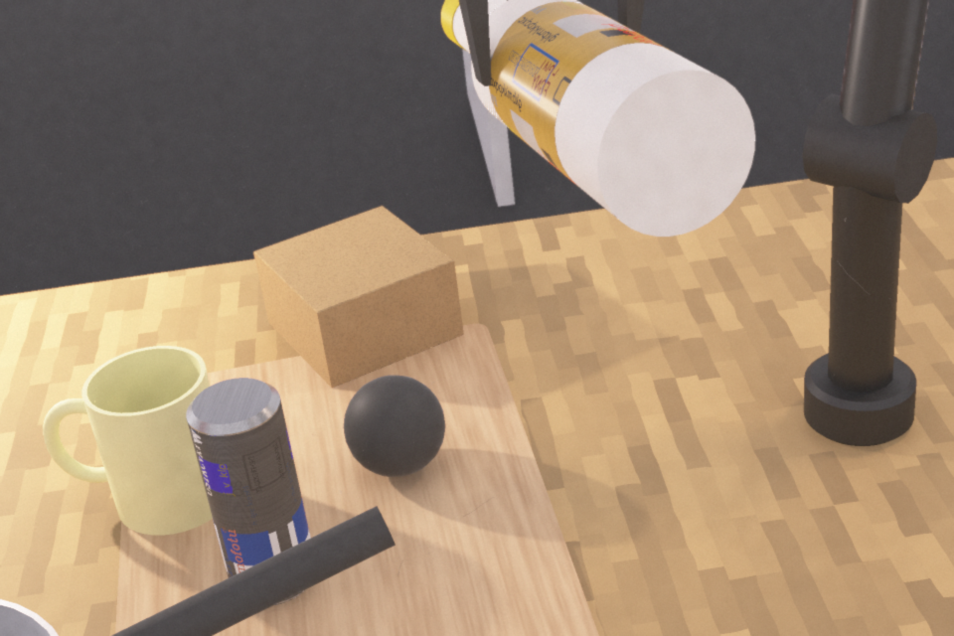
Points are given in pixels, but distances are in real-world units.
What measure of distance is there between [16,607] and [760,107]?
287.8 cm

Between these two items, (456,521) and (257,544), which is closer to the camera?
(257,544)

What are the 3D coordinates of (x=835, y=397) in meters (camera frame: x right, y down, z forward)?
(0.229, 0.050, 0.912)

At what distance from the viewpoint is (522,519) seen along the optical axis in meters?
0.893

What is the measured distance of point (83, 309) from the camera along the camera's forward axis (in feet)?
3.883

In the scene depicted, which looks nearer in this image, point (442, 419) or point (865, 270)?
point (865, 270)

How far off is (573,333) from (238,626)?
360 mm

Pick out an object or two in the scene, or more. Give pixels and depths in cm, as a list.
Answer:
- can (247, 471): 79.3 cm
- ball (394, 425): 90.1 cm

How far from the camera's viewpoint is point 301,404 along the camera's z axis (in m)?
1.026

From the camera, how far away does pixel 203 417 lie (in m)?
0.787

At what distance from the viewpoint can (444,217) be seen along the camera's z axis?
307.8 cm

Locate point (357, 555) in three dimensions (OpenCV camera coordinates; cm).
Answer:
(-6.0, 11.8, 71.0)

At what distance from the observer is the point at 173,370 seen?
36.95 inches

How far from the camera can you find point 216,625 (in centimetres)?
69.9

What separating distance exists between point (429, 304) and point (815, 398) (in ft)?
0.959

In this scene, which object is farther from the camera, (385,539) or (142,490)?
(142,490)

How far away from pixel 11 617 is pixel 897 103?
1.836 feet

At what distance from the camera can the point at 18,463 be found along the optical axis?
1.006 metres
